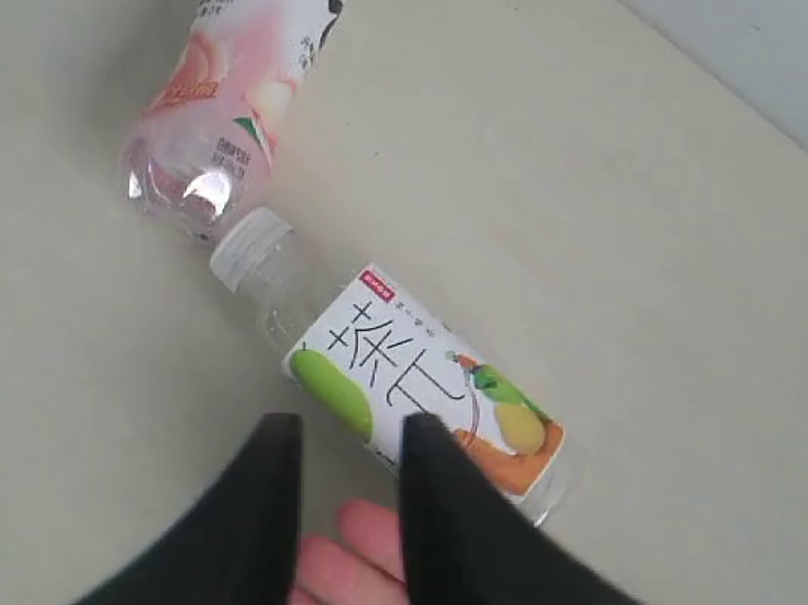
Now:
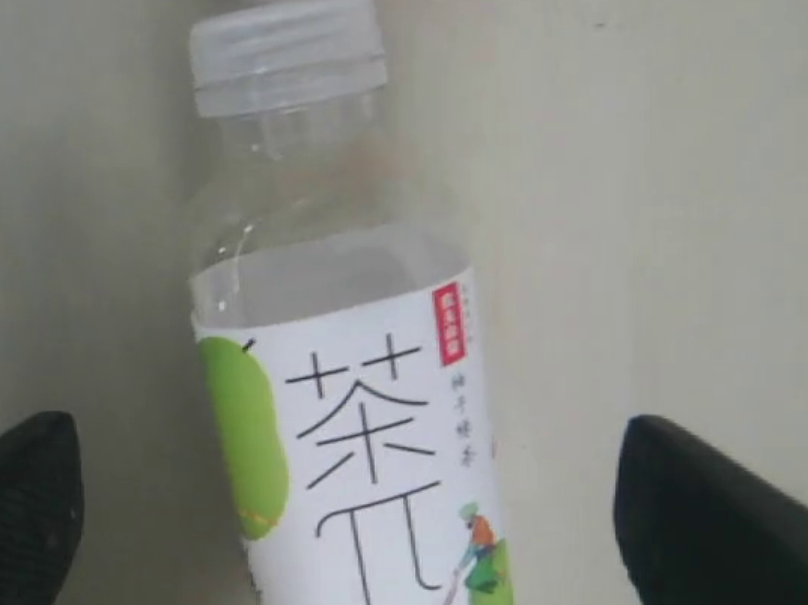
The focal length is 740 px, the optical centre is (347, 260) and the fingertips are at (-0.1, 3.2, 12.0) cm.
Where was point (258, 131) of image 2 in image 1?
[255, 275]
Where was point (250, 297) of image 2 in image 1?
[293, 331]
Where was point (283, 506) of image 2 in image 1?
[368, 403]
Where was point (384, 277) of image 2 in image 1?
[336, 287]
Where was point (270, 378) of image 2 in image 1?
[321, 353]
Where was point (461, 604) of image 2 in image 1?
[482, 398]
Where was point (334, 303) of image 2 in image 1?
[323, 307]
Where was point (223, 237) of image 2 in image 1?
[268, 323]
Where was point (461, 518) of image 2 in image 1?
[449, 359]
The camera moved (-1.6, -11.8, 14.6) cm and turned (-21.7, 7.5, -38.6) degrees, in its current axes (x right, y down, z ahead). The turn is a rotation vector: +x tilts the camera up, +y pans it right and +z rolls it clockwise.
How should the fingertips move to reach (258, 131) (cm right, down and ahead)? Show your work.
Match in image 1: (255, 275)
Lens distortion: small
With the camera's turn undone = (255, 275) rotated by (21.7, -7.5, 38.6) degrees = (260, -103)
Disparity in y = -103 − 131 = -234 px
Pixels from centre = -103 − 260 = -363 px
Depth = (focal length × move down − pixels from centre × move ahead) ÷ disparity = (740 × (-11.8) − (-363) × 14.6) ÷ (-234) = (-8732 − (-5299.8)) ÷ (-234) = -3432.2 ÷ (-234) = 14.7 cm
Right of the camera = (x − centre x) × depth ÷ focal length = (258 − 347) × 14.7 ÷ 740 = -1.8 cm
Down from the camera = (y − centre y) × depth ÷ focal length = (131 − 260) × 14.7 ÷ 740 = -2.6 cm
From the fingertips = (right, down, depth) − fingertips = (-1.8, -2.6, 14.7) − (-0.1, 3.2, 12.0) = (-1.7, -5.8, 2.7) cm
Would the fingertips close on that exact spot? no
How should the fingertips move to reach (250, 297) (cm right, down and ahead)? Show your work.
Match in image 1: (293, 331)
Lens distortion: small
With the camera's turn undone = (293, 331) rotated by (21.7, -7.5, 38.6) degrees = (257, -22)
Disparity in y = -22 − 297 = -319 px
Pixels from centre = -22 − 260 = -282 px
Depth = (focal length × move down − pixels from centre × move ahead) ÷ disparity = (740 × (-11.8) − (-282) × 14.6) ÷ (-319) = (-8732 − (-4117.2)) ÷ (-319) = -4614.8 ÷ (-319) = 14.5 cm
Right of the camera = (x − centre x) × depth ÷ focal length = (250 − 347) × 14.5 ÷ 740 = -1.9 cm
Down from the camera = (y − centre y) × depth ÷ focal length = (297 − 260) × 14.5 ÷ 740 = 0.7 cm
From the fingertips = (right, down, depth) − fingertips = (-1.9, 0.7, 14.5) − (-0.1, 3.2, 12.0) = (-1.8, -2.5, 2.5) cm
Would the fingertips close on that exact spot? no
